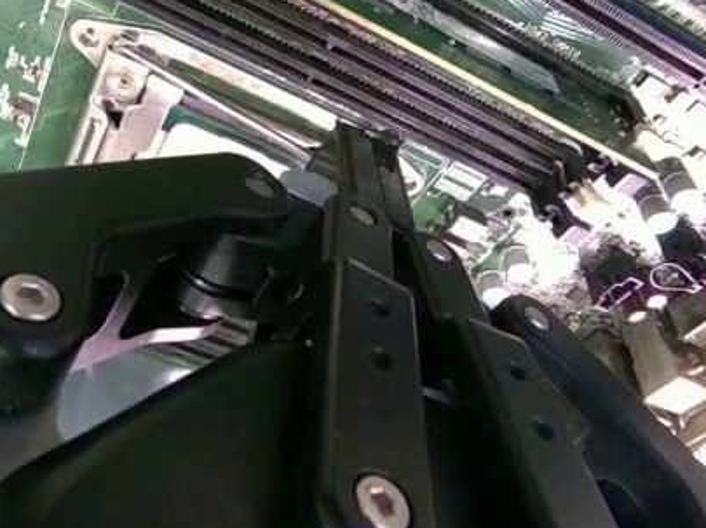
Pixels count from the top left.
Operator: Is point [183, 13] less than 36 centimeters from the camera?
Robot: yes
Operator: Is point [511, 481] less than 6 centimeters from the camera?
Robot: no
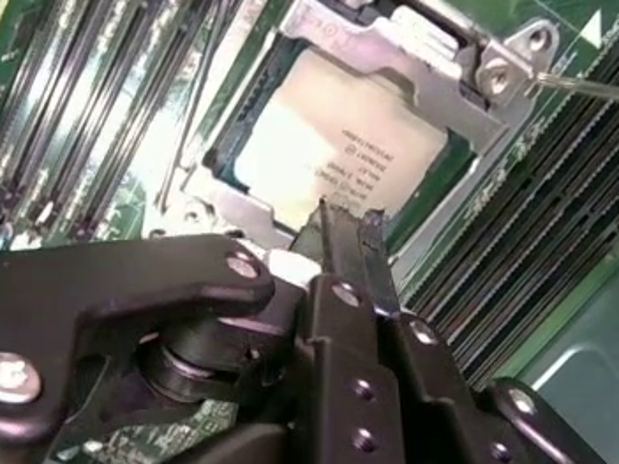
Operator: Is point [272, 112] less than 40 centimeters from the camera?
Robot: yes
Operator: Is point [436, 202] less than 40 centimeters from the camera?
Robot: yes
